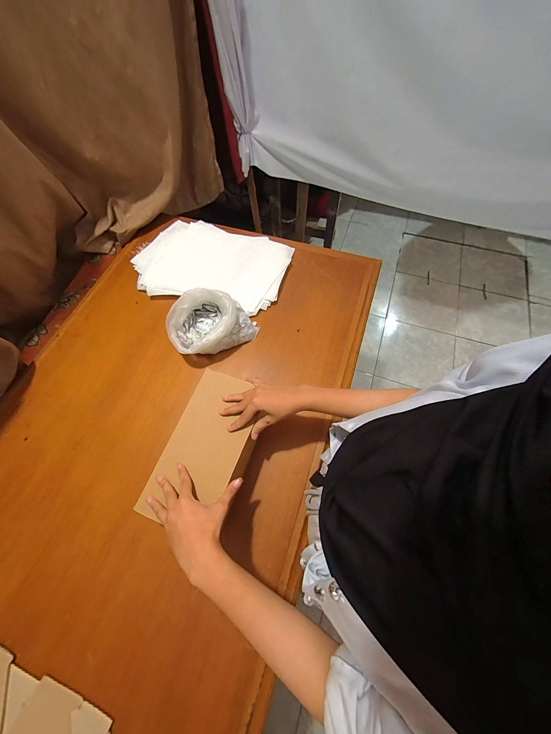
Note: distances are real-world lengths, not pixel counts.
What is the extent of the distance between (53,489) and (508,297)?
2.37m

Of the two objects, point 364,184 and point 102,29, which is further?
point 364,184

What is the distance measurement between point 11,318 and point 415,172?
132.1 cm

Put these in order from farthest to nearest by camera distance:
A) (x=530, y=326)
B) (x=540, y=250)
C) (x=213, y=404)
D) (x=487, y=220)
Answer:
(x=540, y=250) > (x=530, y=326) > (x=487, y=220) > (x=213, y=404)

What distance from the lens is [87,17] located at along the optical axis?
0.49 metres

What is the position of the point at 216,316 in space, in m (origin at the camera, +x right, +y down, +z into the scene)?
(-0.152, -0.131, 0.656)

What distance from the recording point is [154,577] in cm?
48.1

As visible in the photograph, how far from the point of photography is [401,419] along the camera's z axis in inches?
9.89

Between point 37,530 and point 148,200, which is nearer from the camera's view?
point 37,530

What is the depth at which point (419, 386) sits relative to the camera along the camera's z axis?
54.71 inches

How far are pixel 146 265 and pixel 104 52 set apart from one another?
42.4cm

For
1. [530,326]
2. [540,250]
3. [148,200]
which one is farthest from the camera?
[540,250]

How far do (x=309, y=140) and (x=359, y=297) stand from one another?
62.8 cm

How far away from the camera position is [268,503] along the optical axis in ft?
1.66

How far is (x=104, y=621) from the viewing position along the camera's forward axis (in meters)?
0.44

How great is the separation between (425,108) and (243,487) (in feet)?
3.35

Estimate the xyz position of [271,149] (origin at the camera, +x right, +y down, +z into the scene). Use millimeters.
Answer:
(-16, -812, 947)

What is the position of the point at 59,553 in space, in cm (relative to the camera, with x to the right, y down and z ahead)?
(-41.2, 35.6, 48.4)

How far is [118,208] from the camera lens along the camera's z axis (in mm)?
790

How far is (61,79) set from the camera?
21.22 inches

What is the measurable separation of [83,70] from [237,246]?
1.500ft

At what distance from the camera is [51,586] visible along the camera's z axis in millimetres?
462

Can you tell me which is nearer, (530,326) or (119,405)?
(119,405)
